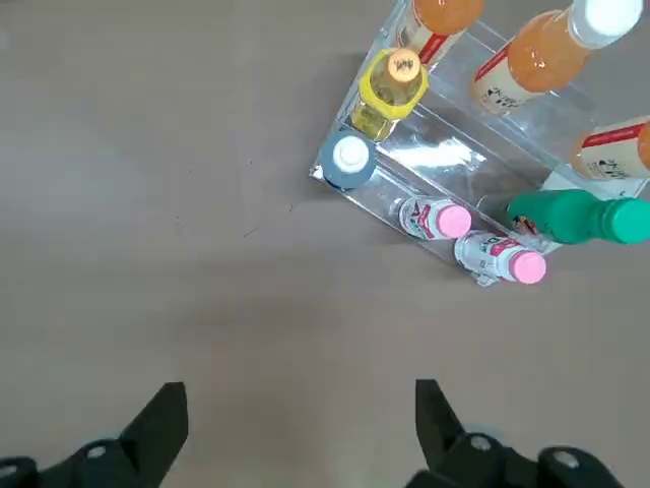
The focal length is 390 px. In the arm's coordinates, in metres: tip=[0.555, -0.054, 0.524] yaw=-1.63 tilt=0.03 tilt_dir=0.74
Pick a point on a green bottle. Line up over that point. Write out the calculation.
Green bottle: at (570, 216)
Spot straight below the gripper: (328, 248)
Error right in the picture ≈ 0.274 m
Error up in the picture ≈ 0.059 m
Picture right, in the arm's axes = (cos(yaw), sin(yaw)) = (cos(-1.63), sin(-1.63)) = (-0.059, -0.998)
Picture up, in the arm's axes = (-sin(yaw), cos(yaw)) = (0.998, -0.059)
Move = error right × picture right + error up × picture up = 0.274 × (-0.059, -0.998) + 0.059 × (0.998, -0.059) = (0.043, -0.277) m
Target = tip + move = (0.555, -0.054) + (0.043, -0.277) = (0.598, -0.331) m
Distance to move = √(0.043² + (-0.277)²) = 0.280 m
Already lined up (within 0.02 m)? 0.280 ≥ 0.02, so no
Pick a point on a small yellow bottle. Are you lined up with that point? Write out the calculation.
Small yellow bottle: at (393, 83)
Spot straight below the gripper: (328, 248)
Error right in the picture ≈ 0.066 m
Error up in the picture ≈ 0.179 m
Picture right, in the arm's axes = (cos(yaw), sin(yaw)) = (cos(-1.63), sin(-1.63)) = (-0.059, -0.998)
Picture up, in the arm's axes = (-sin(yaw), cos(yaw)) = (0.998, -0.059)
Move = error right × picture right + error up × picture up = 0.066 × (-0.059, -0.998) + 0.179 × (0.998, -0.059) = (0.175, -0.076) m
Target = tip + move = (0.555, -0.054) + (0.175, -0.076) = (0.730, -0.130) m
Distance to move = √(0.175² + (-0.076)²) = 0.191 m
Lined up (within 0.02 m)? 0.191 ≥ 0.02, so no
